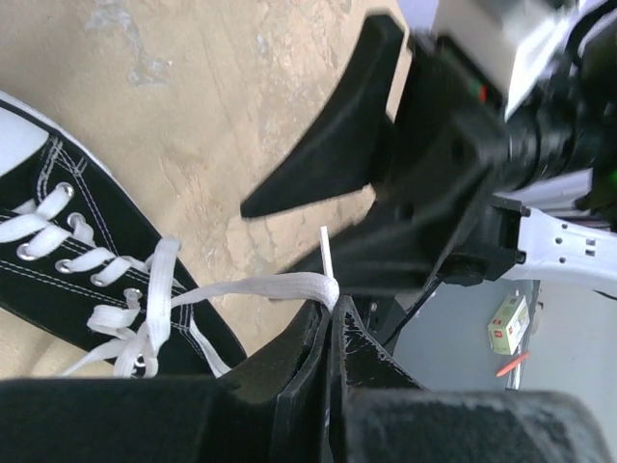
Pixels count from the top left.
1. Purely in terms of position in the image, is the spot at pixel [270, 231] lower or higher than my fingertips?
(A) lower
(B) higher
B
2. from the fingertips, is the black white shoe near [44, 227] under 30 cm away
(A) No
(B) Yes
B
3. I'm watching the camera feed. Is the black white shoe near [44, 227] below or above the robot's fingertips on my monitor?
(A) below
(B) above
B
